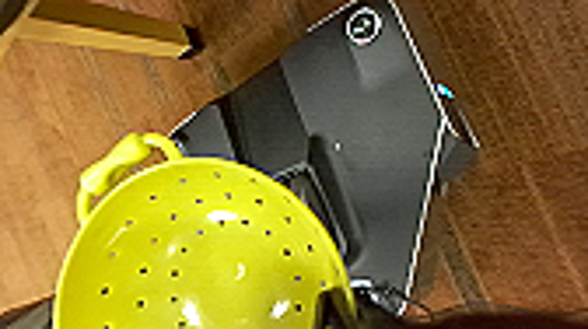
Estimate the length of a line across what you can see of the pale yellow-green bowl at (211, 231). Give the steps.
Actual size ≈ 10.7 cm
Edges: (78, 231), (327, 231)
Size in pixels = 327 − 78 = 249 px
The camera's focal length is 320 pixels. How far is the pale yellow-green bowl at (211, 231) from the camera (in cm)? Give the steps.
Distance from the camera = focal length × actual size / size in pixels = 320 × 10.7 / 249 = 13.8 cm
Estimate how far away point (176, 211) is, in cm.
14.7
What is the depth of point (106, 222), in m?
0.136
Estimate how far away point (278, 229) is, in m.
0.149
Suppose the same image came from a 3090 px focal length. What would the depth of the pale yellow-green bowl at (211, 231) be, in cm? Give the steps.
Distance from the camera = focal length × actual size / size in pixels = 3090 × 10.7 / 249 = 132.8 cm
